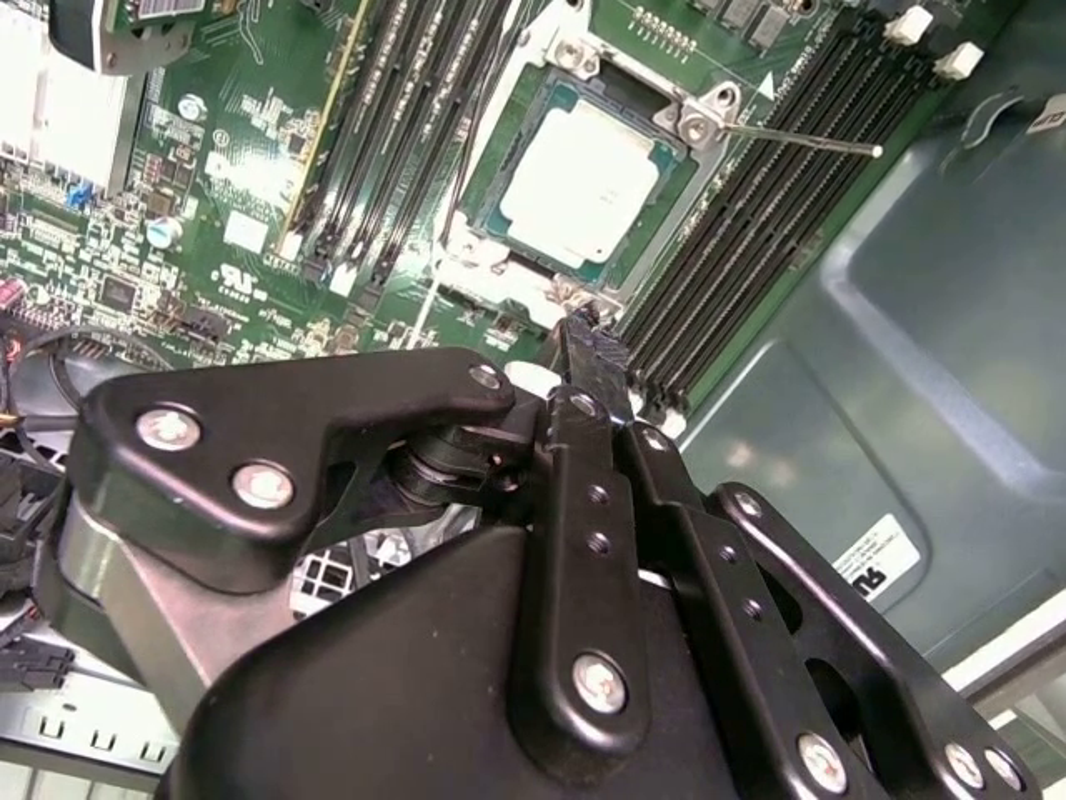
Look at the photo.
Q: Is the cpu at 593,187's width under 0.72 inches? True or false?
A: false
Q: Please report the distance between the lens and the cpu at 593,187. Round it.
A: 0.22 metres
